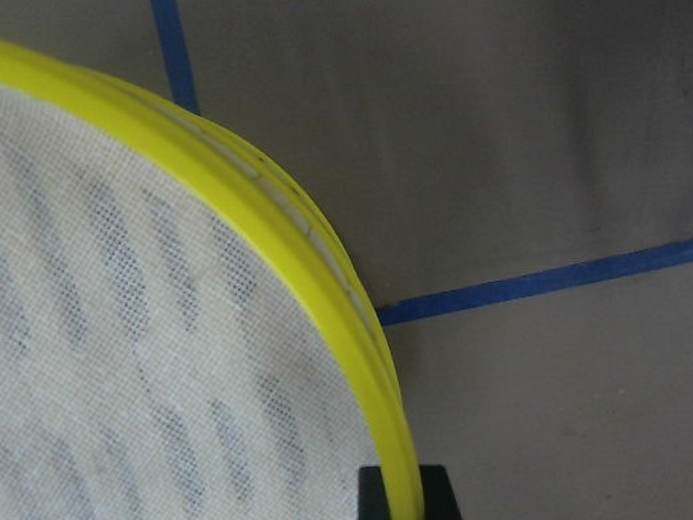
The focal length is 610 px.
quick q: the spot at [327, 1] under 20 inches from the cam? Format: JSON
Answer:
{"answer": true}
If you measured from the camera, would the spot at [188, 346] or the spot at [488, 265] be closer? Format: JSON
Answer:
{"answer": "spot at [188, 346]"}
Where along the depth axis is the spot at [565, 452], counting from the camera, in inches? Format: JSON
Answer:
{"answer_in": 11.0}
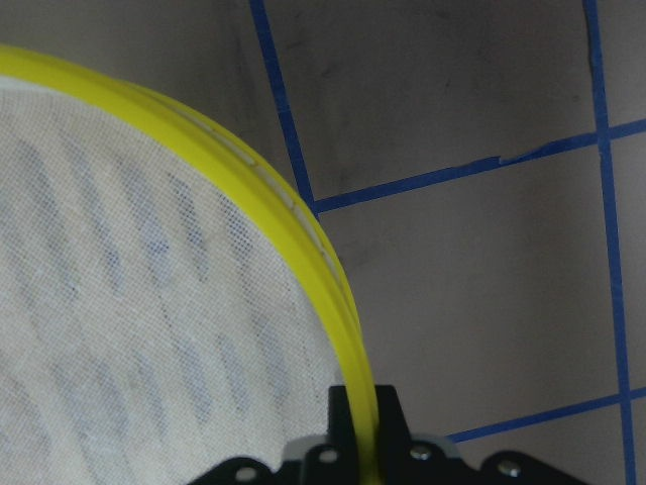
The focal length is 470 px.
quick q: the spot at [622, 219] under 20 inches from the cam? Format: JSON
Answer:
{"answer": true}
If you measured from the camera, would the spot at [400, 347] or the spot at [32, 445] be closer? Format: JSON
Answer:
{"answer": "spot at [32, 445]"}
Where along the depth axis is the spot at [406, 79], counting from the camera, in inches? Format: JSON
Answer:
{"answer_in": 13.7}
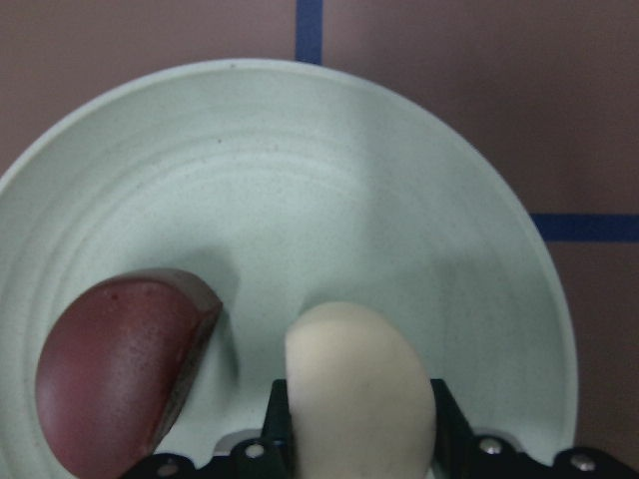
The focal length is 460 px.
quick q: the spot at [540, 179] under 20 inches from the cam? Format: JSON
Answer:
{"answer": true}
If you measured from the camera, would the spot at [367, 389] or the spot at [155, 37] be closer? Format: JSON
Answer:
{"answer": "spot at [367, 389]"}
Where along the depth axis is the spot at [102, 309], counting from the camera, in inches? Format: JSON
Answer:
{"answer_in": 5.0}
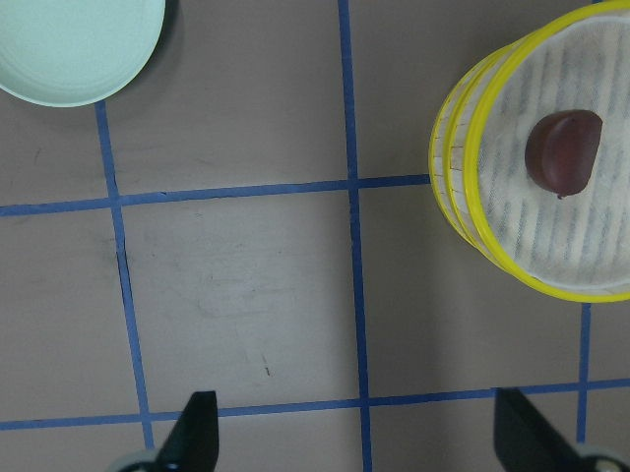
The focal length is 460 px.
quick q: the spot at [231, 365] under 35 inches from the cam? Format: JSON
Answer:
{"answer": true}
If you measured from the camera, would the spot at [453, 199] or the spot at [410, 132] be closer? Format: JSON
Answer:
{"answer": "spot at [453, 199]"}
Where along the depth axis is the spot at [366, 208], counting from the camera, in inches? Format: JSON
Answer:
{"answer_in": 18.2}
